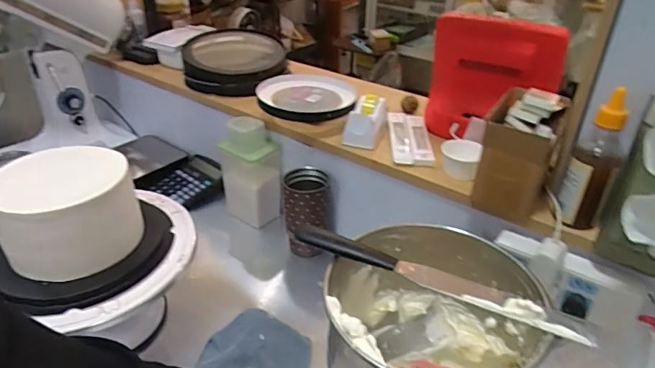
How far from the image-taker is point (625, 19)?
524 mm

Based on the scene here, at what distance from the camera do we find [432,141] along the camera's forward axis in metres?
0.82

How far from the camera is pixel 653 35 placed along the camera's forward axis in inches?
20.94

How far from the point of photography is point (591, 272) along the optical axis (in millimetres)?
573

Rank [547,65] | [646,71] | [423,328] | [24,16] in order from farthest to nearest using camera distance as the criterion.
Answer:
[24,16] → [547,65] → [423,328] → [646,71]

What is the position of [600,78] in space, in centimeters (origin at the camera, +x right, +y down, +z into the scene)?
(33.2, -12.8, 56.2)

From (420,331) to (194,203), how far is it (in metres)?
0.56

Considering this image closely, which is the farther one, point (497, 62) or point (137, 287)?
point (497, 62)

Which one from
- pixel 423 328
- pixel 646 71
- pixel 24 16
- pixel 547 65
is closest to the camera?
pixel 646 71

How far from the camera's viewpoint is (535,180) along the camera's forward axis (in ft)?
1.90

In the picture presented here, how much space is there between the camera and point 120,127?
1259mm

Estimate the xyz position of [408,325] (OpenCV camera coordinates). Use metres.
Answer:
(0.113, 0.197, 0.645)

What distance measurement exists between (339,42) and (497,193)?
91.24 inches

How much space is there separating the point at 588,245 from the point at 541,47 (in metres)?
0.29

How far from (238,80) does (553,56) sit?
1.884 ft

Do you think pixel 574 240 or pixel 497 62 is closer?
pixel 574 240

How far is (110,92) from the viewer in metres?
1.21

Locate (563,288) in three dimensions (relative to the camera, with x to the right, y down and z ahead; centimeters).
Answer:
(30.1, 13.4, 59.0)

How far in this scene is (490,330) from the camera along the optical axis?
58.0cm

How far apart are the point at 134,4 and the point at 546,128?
117.4 cm

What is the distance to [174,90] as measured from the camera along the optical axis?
108.3cm

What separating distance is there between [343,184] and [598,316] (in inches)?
16.53

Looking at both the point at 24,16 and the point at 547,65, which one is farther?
the point at 24,16
